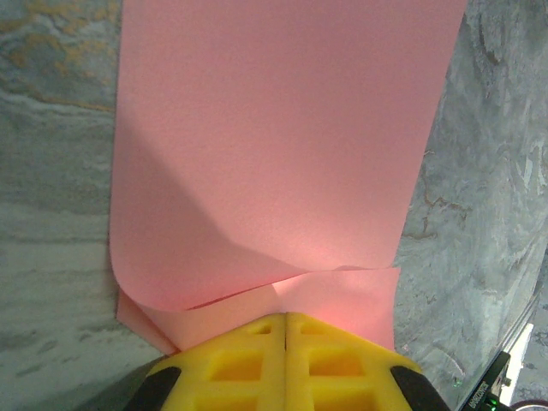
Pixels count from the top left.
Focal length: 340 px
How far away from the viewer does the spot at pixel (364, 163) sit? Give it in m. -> around 0.104 m
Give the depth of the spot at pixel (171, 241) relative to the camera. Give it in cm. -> around 6.5 cm
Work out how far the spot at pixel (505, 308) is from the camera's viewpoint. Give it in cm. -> around 34.6 cm
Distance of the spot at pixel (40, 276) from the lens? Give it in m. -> around 0.051 m
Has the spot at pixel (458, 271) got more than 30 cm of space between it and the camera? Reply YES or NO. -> NO
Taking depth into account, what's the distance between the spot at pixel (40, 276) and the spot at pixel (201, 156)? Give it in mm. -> around 33 mm
